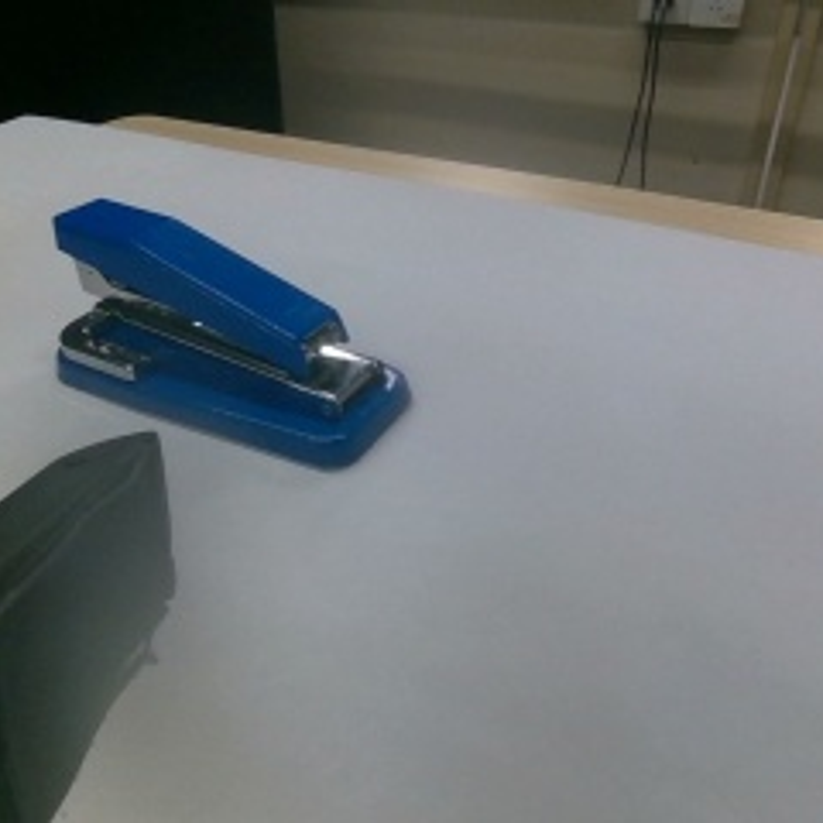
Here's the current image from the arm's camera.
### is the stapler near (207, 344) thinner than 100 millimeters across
yes

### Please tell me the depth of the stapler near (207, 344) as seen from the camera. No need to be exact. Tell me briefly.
Looks like 254 millimeters.

